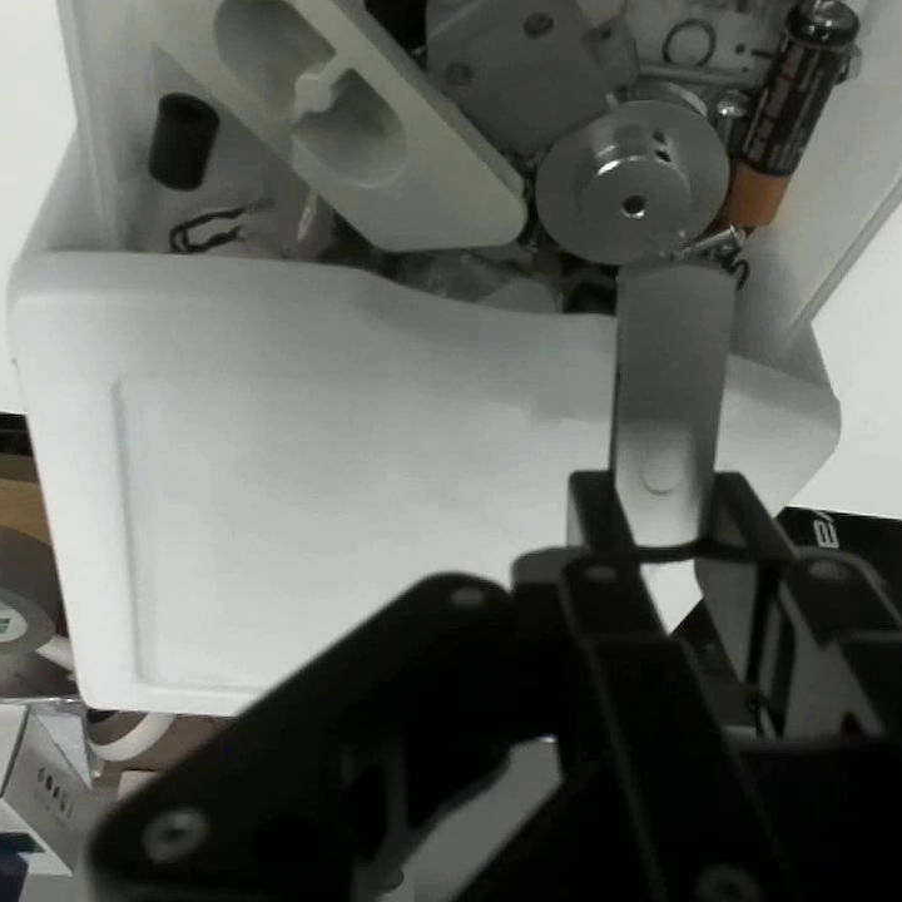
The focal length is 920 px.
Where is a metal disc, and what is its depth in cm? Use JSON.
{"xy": [618, 177], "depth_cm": 19.8}
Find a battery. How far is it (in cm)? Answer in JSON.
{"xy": [793, 103], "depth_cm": 18.6}
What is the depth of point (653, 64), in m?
0.192
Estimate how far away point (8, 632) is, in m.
0.713
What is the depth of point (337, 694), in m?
0.099
